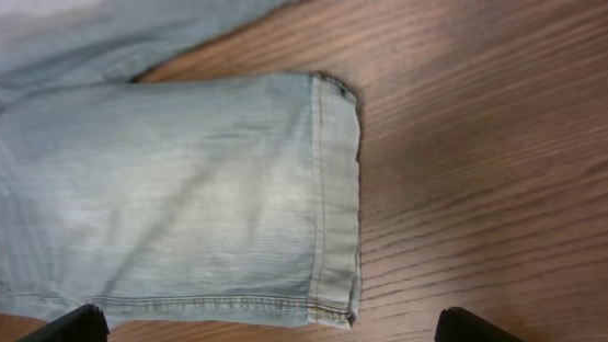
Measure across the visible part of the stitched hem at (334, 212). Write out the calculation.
True size ≈ 18.1 cm
Endpoints: (333, 324), (337, 80)
Size in pixels = √((337 − 333)² + (324 − 80)²) = 244 px
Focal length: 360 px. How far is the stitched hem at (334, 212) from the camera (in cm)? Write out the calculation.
Distance = focal length × true size / size in pixels = 360 × 18.1 / 244 = 26.7 cm
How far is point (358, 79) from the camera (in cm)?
24.3
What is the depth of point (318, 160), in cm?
26.3
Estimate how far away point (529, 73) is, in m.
0.21
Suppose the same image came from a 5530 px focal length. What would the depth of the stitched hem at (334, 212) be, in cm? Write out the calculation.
Distance = focal length × true size / size in pixels = 5530 × 18.1 / 244 = 410.2 cm
